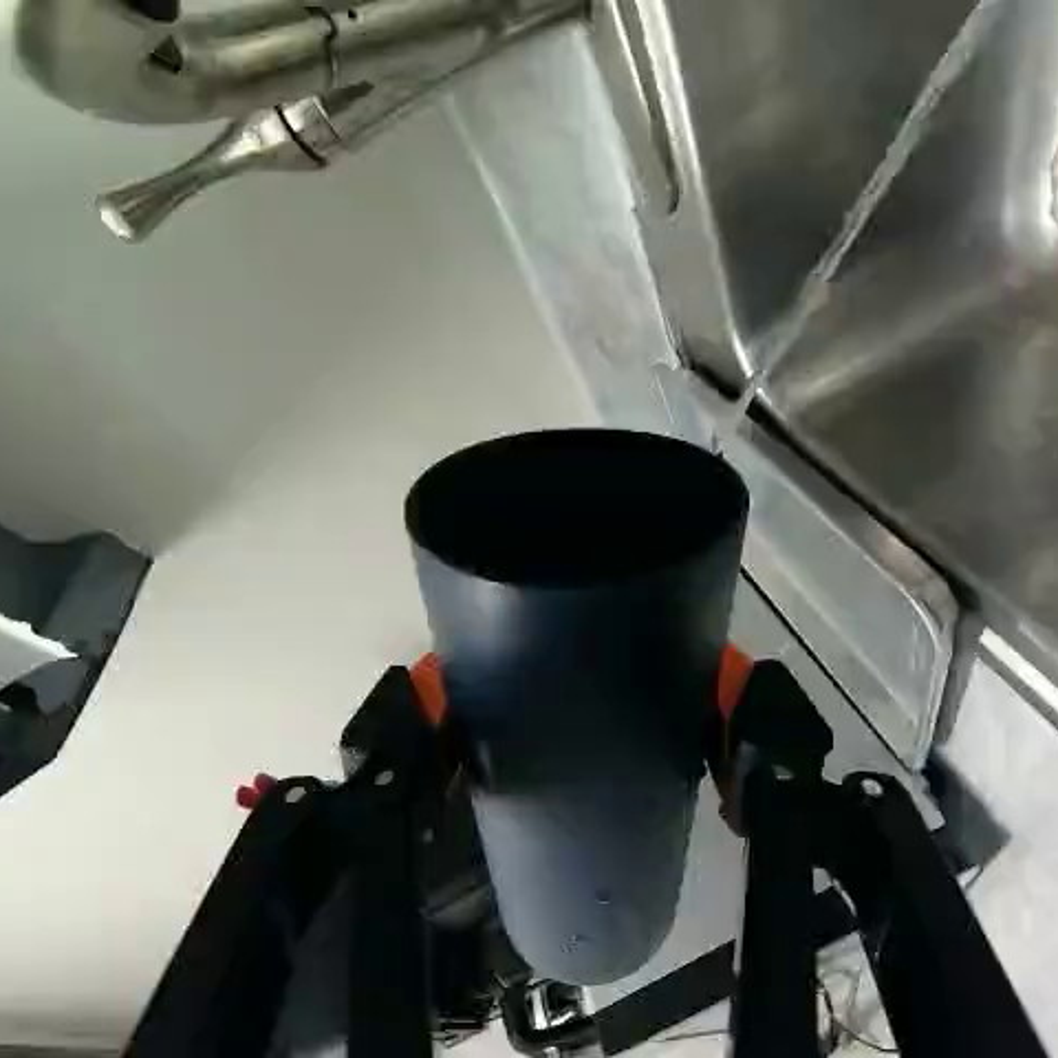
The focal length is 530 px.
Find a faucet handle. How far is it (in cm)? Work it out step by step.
Position in the image: (292, 137)
Endpoints: (99, 215), (328, 123)
Apparent size = sqrt((328 - 99)**2 + (215 - 123)**2) = 247 px
Physical size ~ 11.9 cm
Depth = focal length * physical size / apparent size = 530 * 11.9 / 247 = 25.5 cm
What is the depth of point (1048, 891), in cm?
34.7
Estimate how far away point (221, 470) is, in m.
0.46
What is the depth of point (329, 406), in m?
0.46
